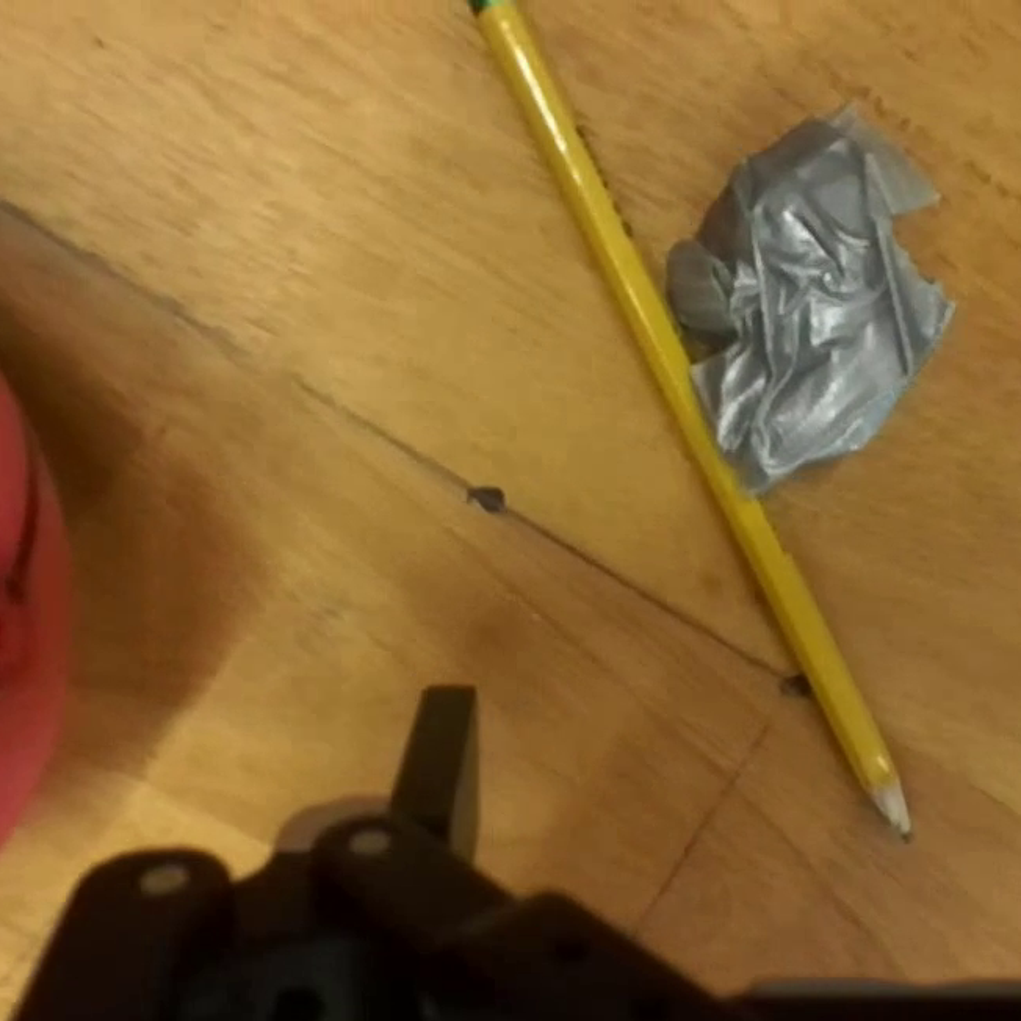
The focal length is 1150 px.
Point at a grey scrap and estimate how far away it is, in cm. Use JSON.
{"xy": [807, 307], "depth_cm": 18.2}
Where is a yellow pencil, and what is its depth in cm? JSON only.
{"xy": [548, 115], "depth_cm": 18.4}
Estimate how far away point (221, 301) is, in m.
0.191
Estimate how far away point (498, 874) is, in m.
0.216
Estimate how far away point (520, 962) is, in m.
0.090
